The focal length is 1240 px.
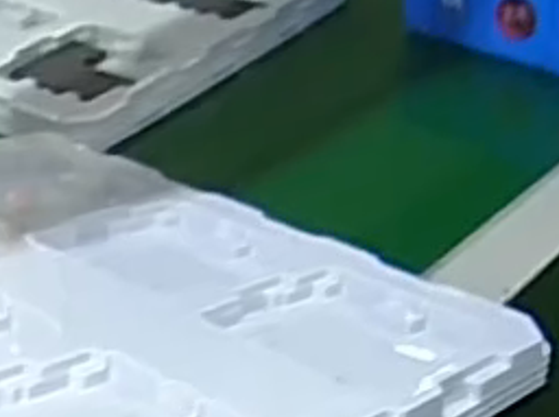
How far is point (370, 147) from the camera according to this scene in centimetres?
97.8

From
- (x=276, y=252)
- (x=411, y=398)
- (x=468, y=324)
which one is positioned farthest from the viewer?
(x=276, y=252)

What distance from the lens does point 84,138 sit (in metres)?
0.733

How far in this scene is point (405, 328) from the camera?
530 millimetres

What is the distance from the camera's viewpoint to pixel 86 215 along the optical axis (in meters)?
0.601

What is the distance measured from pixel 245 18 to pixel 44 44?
0.136 m

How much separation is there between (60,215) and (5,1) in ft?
1.160

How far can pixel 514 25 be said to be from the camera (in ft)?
2.714

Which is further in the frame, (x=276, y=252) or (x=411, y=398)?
(x=276, y=252)

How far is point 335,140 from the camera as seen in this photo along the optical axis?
0.993 metres

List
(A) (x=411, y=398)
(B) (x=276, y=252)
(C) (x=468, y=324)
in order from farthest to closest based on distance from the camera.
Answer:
(B) (x=276, y=252) → (C) (x=468, y=324) → (A) (x=411, y=398)

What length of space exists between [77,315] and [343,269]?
0.139 metres

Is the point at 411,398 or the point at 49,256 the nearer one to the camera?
the point at 411,398

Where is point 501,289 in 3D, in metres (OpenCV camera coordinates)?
(0.107, 0.039, 0.596)

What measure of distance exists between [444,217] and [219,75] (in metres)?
0.233

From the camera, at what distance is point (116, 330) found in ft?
1.568

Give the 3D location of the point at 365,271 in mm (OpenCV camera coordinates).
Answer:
(40, 29, 571)

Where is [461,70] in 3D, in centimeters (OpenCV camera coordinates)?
(13.3, -9.9, 91.0)

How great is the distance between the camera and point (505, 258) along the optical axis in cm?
62.3

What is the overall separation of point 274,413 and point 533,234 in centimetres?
26.4

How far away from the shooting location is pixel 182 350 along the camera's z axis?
0.466 metres

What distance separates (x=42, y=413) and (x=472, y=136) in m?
0.554
